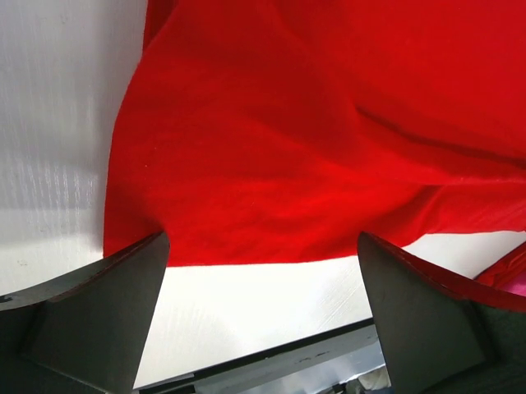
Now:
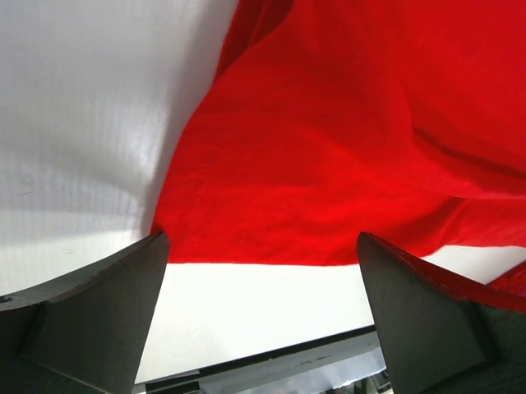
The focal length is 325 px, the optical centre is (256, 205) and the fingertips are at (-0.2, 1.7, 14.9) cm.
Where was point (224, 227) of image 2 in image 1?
[182, 228]
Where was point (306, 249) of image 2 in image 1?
[277, 246]
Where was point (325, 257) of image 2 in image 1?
[298, 253]
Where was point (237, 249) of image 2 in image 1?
[201, 251]
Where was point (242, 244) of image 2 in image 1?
[205, 245]
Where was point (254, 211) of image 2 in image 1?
[211, 209]
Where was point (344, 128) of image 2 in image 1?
[290, 118]
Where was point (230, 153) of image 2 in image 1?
[170, 150]
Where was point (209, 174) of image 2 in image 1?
[154, 176]
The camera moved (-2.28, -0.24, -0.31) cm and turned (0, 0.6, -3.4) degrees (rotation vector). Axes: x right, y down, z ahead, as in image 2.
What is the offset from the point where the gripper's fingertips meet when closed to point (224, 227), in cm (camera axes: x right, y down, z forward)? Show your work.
In image 1: (182, 228)
Lens distortion: small
With the camera's turn undone = (182, 228) rotated by (0, -0.6, 3.4) degrees = (177, 224)
Disparity in x = 177 - 224 = -47 px
Pixels from centre = 177 - 256 = -79 px
Depth = (focal length × move right - pixels from centre × move ahead) / disparity = (325 × (-2.28) - (-79) × (-0.31)) / (-47) = (-741 - 24.49) / (-47) = -765.49 / (-47) = 16.3 cm
Right of the camera = (x - centre x) × depth / focal length = (224 - 256) × 16.3 / 325 = -1.6 cm
Down from the camera = (y - centre y) × depth / focal length = (227 - 205) × 16.3 / 325 = 1.1 cm
From the fingertips = (right, down, depth) - fingertips = (-1.6, 1.1, 16.3) - (-0.2, 1.7, 14.9) = (-1.4, -0.6, 1.4) cm
Between the fingers? maybe
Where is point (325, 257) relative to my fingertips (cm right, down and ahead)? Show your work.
In image 1: (298, 253)
Lens distortion: small
With the camera's turn undone = (298, 253) rotated by (0, -0.6, 3.4) degrees = (292, 255)
Disparity in x = 292 - 325 = -33 px
Pixels from centre = 292 - 256 = 36 px
Depth = (focal length × move right - pixels from centre × move ahead) / disparity = (325 × (-2.28) - 36 × (-0.31)) / (-33) = (-741 - (-11.16)) / (-33) = -729.84 / (-33) = 22.1 cm
Right of the camera = (x - centre x) × depth / focal length = (325 - 256) × 22.1 / 325 = 4.7 cm
Down from the camera = (y - centre y) × depth / focal length = (257 - 205) × 22.1 / 325 = 3.5 cm
From the fingertips = (right, down, depth) - fingertips = (4.7, 3.5, 22.1) - (-0.2, 1.7, 14.9) = (4.9, 1.8, 7.2) cm
Between the fingers? no
